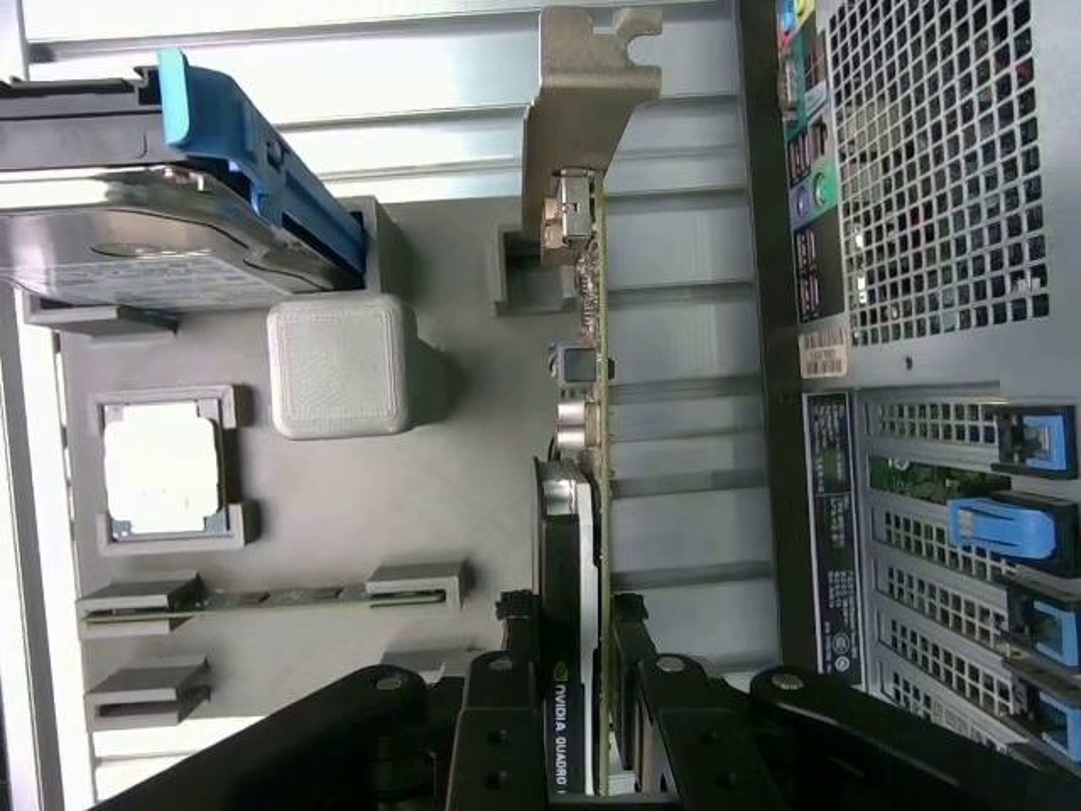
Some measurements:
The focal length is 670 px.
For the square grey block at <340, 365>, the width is 1.1 in.
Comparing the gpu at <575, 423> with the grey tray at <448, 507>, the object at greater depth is the grey tray.
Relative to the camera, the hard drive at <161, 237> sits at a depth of 6.0 in.
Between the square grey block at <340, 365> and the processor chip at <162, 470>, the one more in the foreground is the square grey block.
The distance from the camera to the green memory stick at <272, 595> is 10.5 in.
